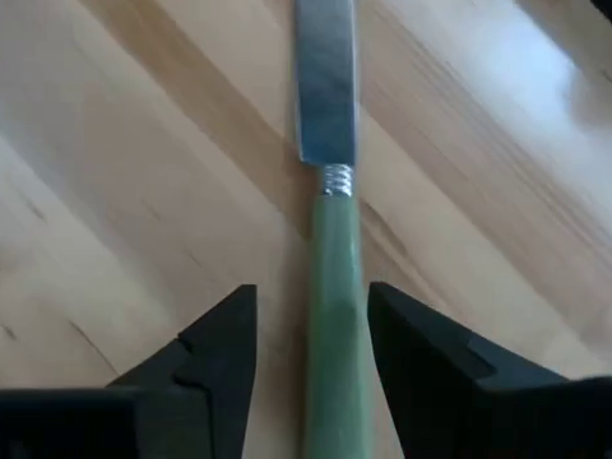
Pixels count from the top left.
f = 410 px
[request] Distance from camera to the point at column 511, row 250 minus distance to the point at column 320, row 393: what is it? Give it in m. Return JSON.
[reply] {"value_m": 0.030}
[request] How far does the camera sit from the point at column 508, row 24? Give it in m. Return JSON.
[reply] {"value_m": 0.160}
[request] Now find how far the point at column 77, row 162 is from the point at column 249, row 325. Give it in m. Return JSON.
[reply] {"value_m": 0.078}
[request] Tell me the distance between the point at column 185, row 193 and the point at column 320, row 393. Give it in m. Return JSON.
[reply] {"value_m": 0.071}
[request] Which of these two is further from the camera: the point at column 185, row 193, the point at column 249, row 325? Return JSON.
[reply] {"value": "point at column 185, row 193"}
[request] Please determine how far apart the point at column 508, row 24 and the point at column 408, row 395 are. Give it in m. Return JSON.
[reply] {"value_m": 0.146}
[request] For this photo, is the point at column 408, row 395 or the point at column 77, row 162 closer to the camera? Return JSON.
[reply] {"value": "point at column 408, row 395"}
